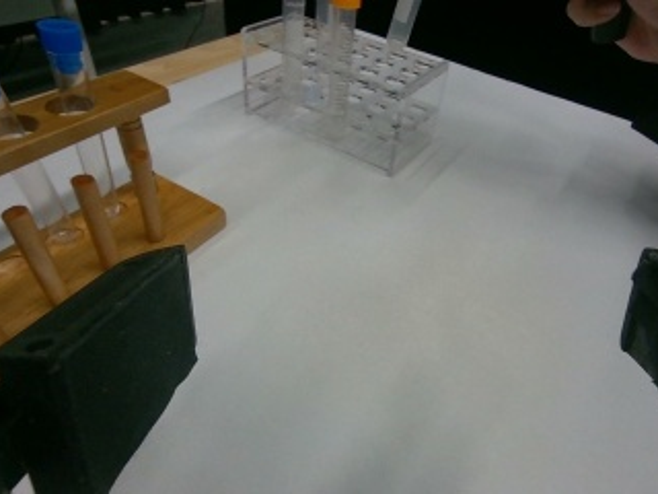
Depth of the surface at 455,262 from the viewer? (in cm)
Roughly 29.2cm.
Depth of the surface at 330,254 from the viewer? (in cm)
Roughly 29.0cm.
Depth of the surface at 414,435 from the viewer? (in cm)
Roughly 20.5cm.
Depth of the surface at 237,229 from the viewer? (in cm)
Roughly 30.0cm.
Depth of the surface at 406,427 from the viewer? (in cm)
Roughly 20.8cm.
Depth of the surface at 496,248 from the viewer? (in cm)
Roughly 30.6cm.
